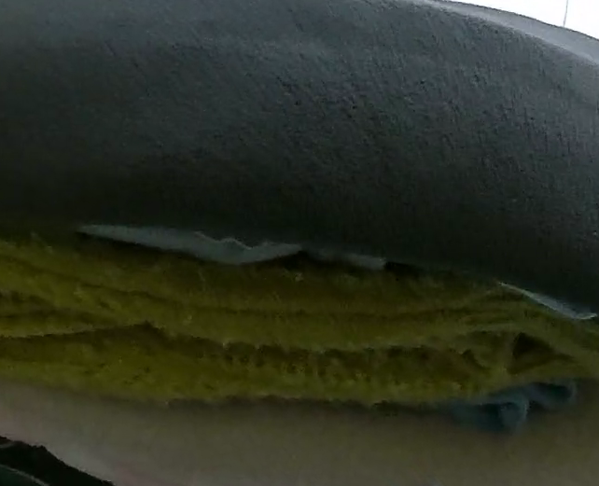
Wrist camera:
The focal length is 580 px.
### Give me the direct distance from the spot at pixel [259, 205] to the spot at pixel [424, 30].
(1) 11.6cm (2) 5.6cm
2

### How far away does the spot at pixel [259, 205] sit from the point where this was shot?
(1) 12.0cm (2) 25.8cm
1

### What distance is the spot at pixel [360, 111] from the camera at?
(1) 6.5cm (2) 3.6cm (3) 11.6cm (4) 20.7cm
3

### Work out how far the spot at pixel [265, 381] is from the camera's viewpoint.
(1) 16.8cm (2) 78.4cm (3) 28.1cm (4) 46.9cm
1

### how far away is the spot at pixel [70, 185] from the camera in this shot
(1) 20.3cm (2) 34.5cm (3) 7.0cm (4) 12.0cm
4

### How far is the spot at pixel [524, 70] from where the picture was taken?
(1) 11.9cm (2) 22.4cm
1

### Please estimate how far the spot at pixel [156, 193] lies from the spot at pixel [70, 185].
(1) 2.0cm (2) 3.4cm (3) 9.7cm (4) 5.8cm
1

